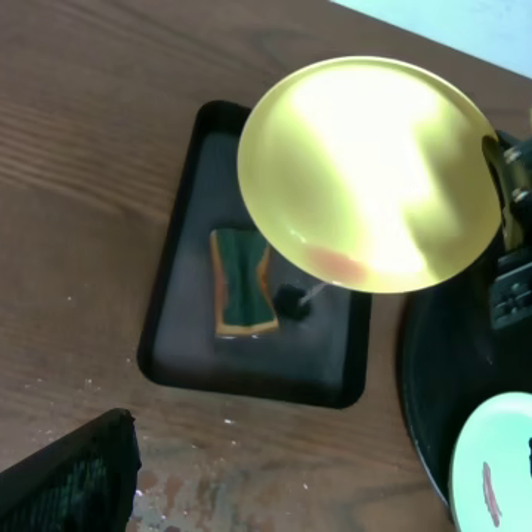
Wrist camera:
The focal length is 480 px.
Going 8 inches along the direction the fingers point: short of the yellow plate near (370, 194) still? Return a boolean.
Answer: True
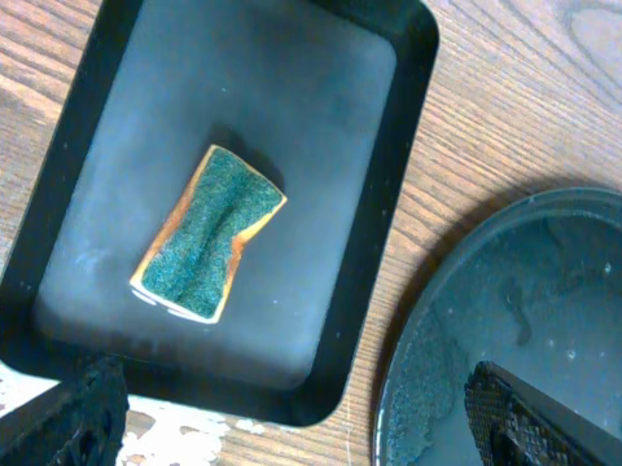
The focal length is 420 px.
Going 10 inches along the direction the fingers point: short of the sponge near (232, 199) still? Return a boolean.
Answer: False
